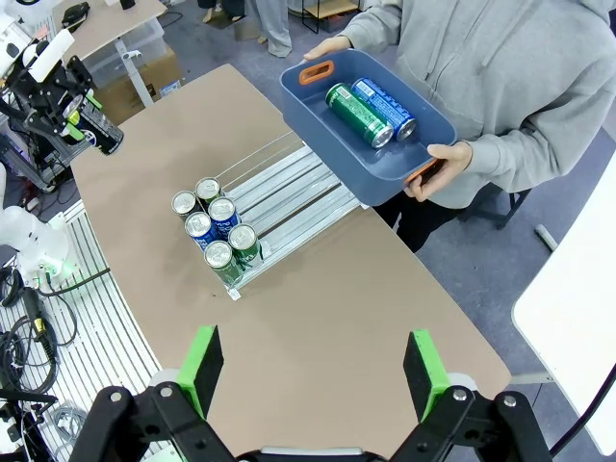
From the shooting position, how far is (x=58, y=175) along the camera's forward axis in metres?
1.776

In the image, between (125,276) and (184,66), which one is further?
(184,66)

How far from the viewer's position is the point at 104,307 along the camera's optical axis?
0.843 m

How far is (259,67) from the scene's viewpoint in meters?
2.170

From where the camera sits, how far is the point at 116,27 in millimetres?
1345

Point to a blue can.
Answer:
[385, 108]

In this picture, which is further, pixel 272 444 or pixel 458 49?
pixel 272 444

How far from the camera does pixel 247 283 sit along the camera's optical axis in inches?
29.01

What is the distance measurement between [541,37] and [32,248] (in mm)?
1243

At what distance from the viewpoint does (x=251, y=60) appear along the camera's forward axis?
220.4 centimetres

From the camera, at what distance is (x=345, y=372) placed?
666 millimetres

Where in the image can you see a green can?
[357,115]

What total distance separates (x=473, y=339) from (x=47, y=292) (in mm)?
1148

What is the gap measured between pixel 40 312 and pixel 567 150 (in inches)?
53.77

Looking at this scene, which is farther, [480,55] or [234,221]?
[234,221]

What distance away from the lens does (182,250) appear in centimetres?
76.6

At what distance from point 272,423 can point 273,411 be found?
0.027 meters

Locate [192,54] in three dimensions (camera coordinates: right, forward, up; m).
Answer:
(-0.874, 2.274, 1.406)

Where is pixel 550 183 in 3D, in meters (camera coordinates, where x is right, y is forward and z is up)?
(1.615, 1.888, 0.373)
